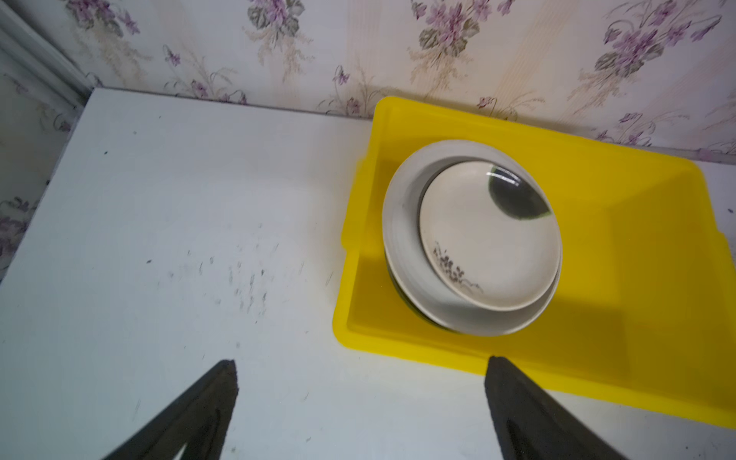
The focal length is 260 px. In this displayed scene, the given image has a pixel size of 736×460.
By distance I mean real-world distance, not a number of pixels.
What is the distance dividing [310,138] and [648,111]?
512 millimetres

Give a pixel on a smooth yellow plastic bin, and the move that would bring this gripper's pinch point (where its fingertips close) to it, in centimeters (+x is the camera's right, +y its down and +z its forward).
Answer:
[656,259], offset (33.9, -1.6, 20.2)

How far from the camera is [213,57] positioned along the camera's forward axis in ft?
1.179

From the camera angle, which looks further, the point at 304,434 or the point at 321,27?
the point at 321,27

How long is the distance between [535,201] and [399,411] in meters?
0.264

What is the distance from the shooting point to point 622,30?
0.995 ft

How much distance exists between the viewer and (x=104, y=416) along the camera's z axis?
0.262 m

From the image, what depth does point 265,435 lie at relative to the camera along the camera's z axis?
0.870 feet

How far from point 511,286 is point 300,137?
324 millimetres

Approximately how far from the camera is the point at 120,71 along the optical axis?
1.255ft

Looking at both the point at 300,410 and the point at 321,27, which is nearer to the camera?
the point at 300,410

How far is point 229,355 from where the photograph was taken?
0.286m

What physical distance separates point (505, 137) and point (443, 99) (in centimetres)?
14.1

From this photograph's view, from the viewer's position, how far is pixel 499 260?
10.73 inches

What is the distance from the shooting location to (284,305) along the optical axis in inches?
12.01

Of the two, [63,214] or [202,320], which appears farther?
[63,214]

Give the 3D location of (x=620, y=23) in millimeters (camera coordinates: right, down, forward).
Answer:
(299, -220, 298)

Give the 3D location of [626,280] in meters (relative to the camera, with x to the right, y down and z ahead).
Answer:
(0.330, 0.063, 0.322)
